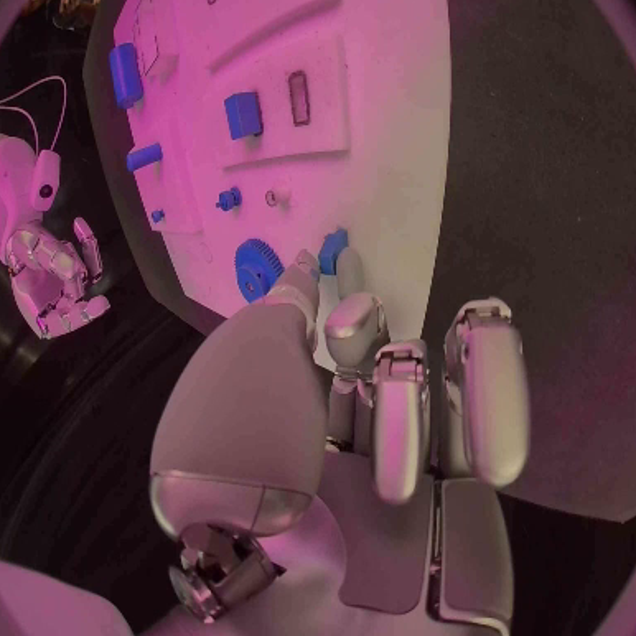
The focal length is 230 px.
(1) Give the depth of point (486, 272) relative to the camera. I need it in centimetres.
Solution: 11.6 cm
(2) Find a gear. Give the pixel, then the depth in centimetres. (Use null if it's out of view.)
Solution: (257, 269), 20.2 cm
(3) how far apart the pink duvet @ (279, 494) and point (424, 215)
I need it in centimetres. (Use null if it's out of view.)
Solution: null
